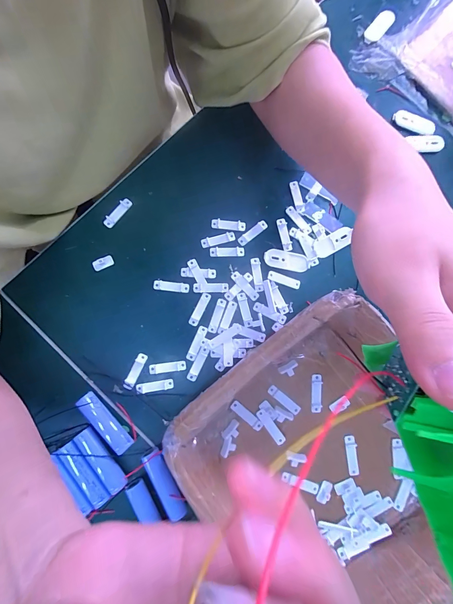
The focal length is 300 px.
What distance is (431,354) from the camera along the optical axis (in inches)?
3.64

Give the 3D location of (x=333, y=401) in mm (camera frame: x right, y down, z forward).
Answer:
(107, 99, 299)

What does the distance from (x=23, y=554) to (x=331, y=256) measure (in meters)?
0.331

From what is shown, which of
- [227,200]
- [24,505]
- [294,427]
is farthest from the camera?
[227,200]

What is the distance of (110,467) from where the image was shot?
0.939 ft

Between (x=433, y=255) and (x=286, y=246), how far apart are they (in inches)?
8.69

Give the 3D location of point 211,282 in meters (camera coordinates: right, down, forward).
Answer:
(-0.016, -0.021, 0.319)

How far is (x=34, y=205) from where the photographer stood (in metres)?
0.286

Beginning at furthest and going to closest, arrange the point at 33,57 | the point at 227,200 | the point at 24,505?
the point at 227,200 → the point at 33,57 → the point at 24,505

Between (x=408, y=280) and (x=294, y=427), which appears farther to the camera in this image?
(x=294, y=427)

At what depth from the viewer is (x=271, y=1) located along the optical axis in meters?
0.221

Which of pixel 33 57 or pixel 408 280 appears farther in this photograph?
pixel 33 57

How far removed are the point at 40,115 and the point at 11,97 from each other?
0.023 m

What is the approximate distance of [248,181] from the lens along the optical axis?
0.346 meters

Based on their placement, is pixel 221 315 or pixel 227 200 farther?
pixel 227 200

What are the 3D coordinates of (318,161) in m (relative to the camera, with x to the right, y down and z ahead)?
(0.072, -0.110, 0.234)

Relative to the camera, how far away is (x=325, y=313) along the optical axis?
23.8cm

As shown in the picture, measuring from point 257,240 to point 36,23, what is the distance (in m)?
0.232

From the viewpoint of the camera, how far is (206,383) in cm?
31.0

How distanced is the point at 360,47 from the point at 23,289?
1.593 ft

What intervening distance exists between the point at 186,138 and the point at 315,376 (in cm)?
30.9

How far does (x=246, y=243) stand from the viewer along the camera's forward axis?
1.073 feet

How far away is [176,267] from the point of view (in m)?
0.322
